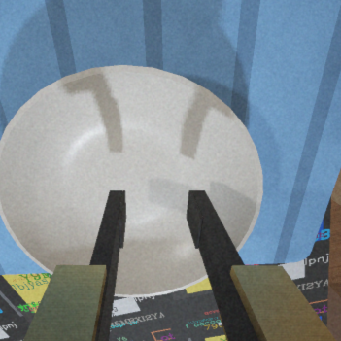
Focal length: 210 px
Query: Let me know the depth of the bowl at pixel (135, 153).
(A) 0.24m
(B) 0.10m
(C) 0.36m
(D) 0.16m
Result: D
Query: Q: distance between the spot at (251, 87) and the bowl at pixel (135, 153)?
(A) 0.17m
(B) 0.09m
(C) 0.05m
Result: B
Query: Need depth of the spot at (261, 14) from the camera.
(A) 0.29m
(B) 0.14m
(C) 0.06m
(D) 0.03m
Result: B
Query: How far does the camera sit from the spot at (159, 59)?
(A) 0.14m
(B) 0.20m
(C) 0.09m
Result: A
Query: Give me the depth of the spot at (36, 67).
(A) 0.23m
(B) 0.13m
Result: B
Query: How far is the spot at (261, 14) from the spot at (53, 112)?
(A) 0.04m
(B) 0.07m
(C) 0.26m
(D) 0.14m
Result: D
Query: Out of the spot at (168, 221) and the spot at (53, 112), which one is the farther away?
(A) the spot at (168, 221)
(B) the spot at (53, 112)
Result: A
